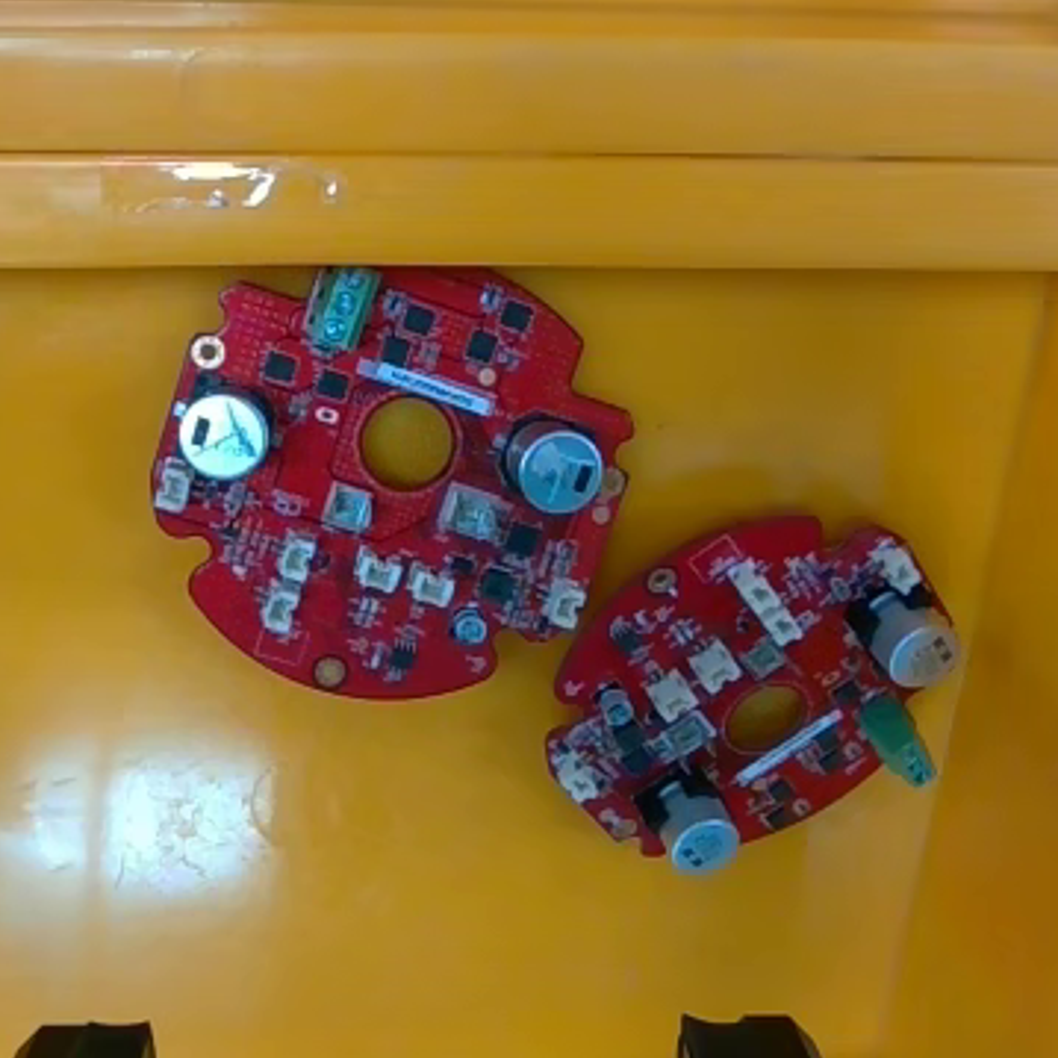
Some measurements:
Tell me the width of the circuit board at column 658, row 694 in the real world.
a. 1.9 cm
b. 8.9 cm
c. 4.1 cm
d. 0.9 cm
b.

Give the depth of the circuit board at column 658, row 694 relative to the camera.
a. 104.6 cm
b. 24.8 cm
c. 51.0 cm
b.

